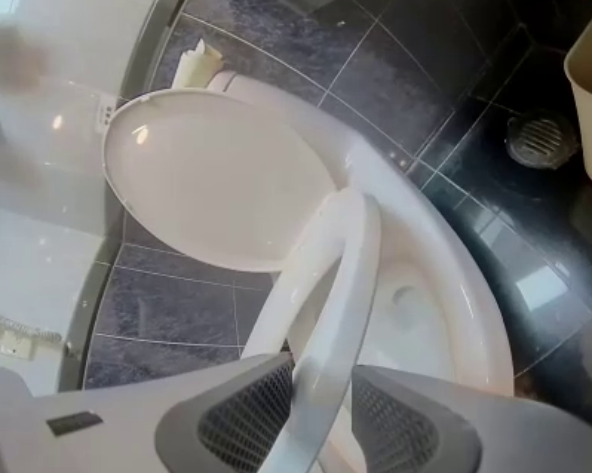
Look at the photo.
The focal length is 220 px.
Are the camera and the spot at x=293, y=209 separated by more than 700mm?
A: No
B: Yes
A
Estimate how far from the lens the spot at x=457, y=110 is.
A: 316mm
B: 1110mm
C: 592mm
C
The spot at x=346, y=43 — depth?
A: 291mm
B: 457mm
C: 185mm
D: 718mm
B
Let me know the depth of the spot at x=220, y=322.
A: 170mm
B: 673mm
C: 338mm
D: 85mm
B
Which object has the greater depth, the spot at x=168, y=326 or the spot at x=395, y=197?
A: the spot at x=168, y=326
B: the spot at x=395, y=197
A
